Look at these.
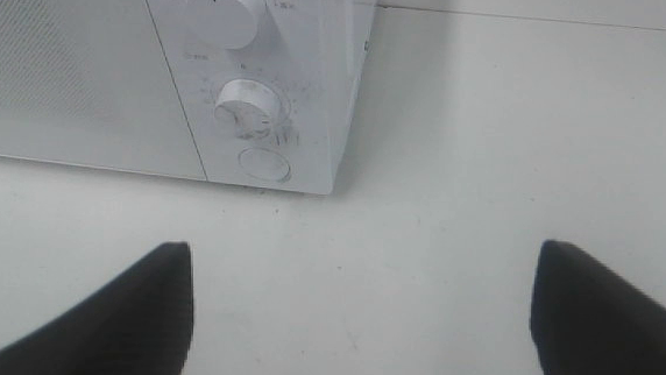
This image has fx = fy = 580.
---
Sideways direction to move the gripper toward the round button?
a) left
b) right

a)

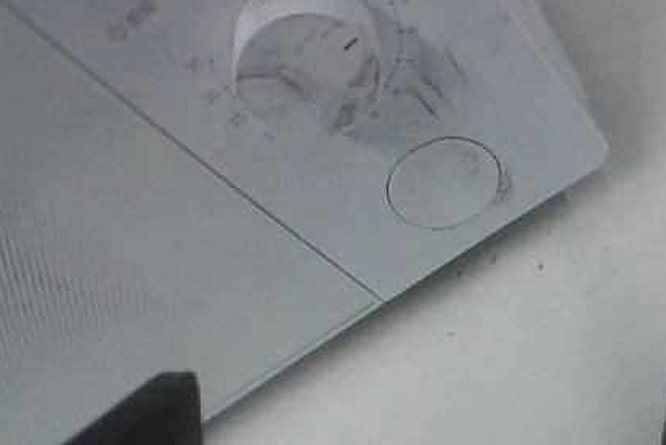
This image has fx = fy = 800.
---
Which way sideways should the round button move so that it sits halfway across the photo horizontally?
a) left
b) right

a)

